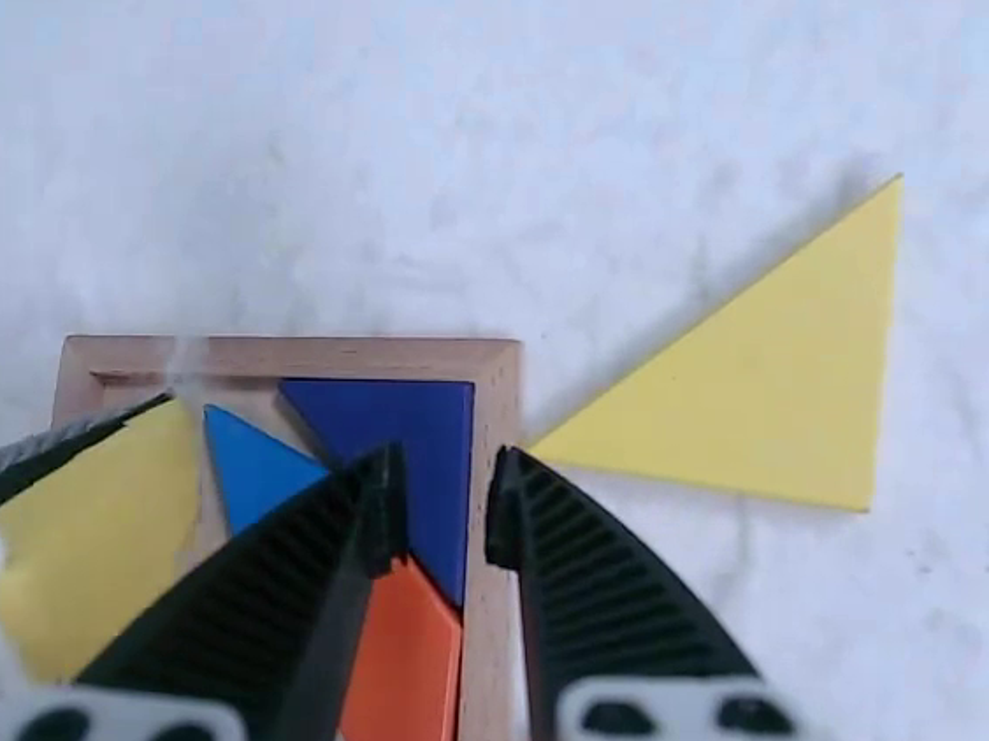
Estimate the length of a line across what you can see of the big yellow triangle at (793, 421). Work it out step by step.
Actual size ≈ 4.9 cm
Opposite edges: (713, 311), (859, 511)
Size in pixels = √((859 − 713)² + (511 − 311)²) = 248 px
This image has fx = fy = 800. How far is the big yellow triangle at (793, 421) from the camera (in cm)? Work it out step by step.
Depth = focal length × actual size / size in pixels = 800 × 4.9 / 248 = 15.8 cm
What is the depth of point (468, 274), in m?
0.194
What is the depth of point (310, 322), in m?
0.204
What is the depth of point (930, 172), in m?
0.170
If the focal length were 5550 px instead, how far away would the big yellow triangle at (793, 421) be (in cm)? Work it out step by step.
Depth = focal length × actual size / size in pixels = 5550 × 4.9 / 248 = 109.7 cm
